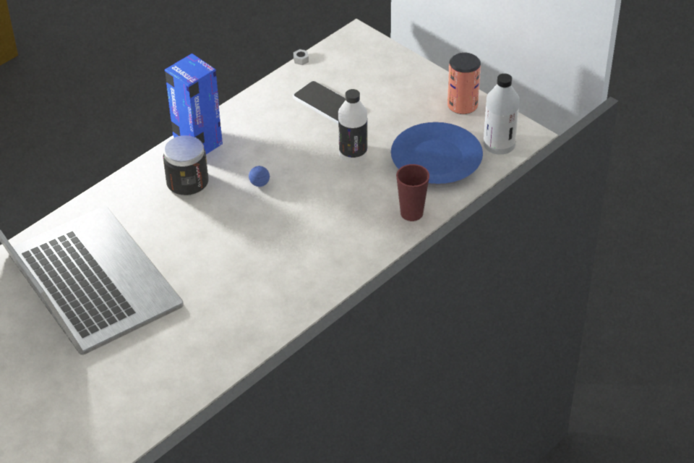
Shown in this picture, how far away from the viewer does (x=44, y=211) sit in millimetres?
4309

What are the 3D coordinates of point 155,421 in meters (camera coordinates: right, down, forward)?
(-0.335, 0.333, 2.590)

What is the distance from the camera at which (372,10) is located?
4.98 meters

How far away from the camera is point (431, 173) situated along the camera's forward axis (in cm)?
302.7

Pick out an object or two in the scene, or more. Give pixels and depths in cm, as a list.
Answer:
- cup (412, 191): 286.5 cm
- plate (438, 150): 307.6 cm

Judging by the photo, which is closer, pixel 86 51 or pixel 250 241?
pixel 250 241

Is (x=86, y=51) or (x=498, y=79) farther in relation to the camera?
(x=86, y=51)

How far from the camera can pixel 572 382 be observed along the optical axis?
3557 mm

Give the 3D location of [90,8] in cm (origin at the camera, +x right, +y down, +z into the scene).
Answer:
(-87.2, -75.6, 500.7)

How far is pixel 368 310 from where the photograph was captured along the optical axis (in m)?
2.61

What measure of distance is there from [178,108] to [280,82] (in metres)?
0.32

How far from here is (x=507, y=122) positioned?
3.01 meters

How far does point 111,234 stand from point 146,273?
131 mm

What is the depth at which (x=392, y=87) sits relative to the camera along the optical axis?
3.23 metres

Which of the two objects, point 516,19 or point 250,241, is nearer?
point 250,241

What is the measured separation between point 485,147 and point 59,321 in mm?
987

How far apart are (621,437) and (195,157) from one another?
1421 mm

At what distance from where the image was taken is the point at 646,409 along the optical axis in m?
3.77
